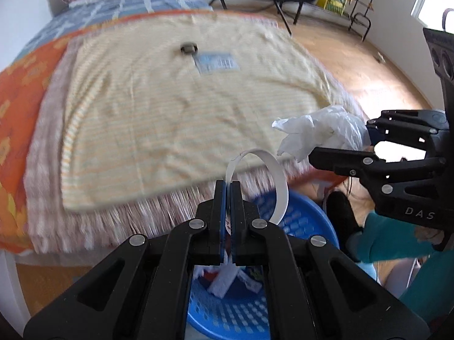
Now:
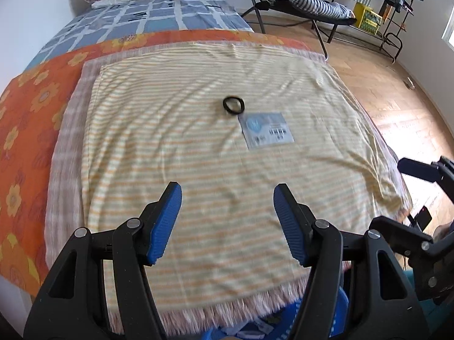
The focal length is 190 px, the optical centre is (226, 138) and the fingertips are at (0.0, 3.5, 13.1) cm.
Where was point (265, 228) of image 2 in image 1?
[215, 124]
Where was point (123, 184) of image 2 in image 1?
[100, 105]
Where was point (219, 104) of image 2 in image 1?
[177, 51]
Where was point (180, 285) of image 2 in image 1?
[138, 173]
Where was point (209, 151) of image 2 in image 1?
[168, 77]
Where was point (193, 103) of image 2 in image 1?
[156, 52]
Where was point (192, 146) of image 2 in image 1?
[155, 76]
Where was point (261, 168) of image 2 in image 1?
[210, 84]
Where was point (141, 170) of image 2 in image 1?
[115, 94]
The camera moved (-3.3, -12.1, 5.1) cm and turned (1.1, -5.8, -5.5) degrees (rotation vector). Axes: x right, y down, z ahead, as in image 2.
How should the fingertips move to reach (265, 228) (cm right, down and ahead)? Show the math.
In image 1: (215, 124)
Lens distortion: too large to triangulate
Depth ~ 20.4 cm
Right of the camera ~ 4.6 cm
Down from the camera ~ 10.6 cm
Offset = (right, down, depth) - fingertips = (4.6, 10.6, 20.4) - (0.0, 3.5, 13.1) = (4.6, 7.1, 7.3) cm
If I closed now, would that point be between the fingertips? no
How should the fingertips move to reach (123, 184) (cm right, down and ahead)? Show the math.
In image 1: (100, 105)
Lens distortion: too large to triangulate
Depth ~ 20.8 cm
Right of the camera ~ -12.8 cm
Down from the camera ~ 5.8 cm
Offset = (right, down, depth) - fingertips = (-12.8, 5.8, 20.8) - (0.0, 3.5, 13.1) = (-12.8, 2.3, 7.7) cm
If I closed now, would that point be between the fingertips? no
